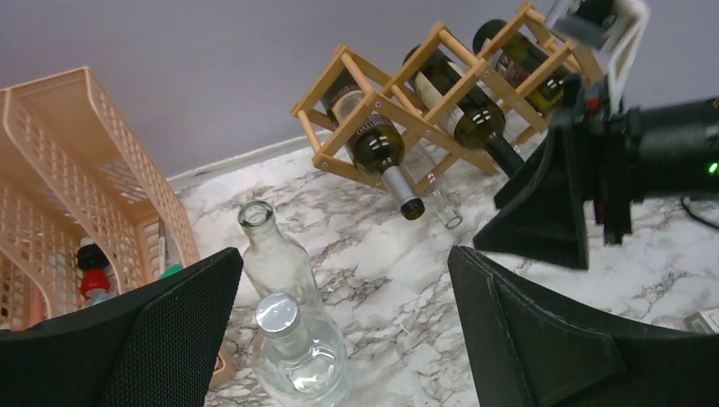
what sideways move puts the gripper in line with the dark green wine bottle near (x=472, y=122) in cm?
=> 15.9 cm to the right
How far forward until the jaws are level with the dark green wine bottle near (x=472, y=122) in cm?
=> 32.8 cm
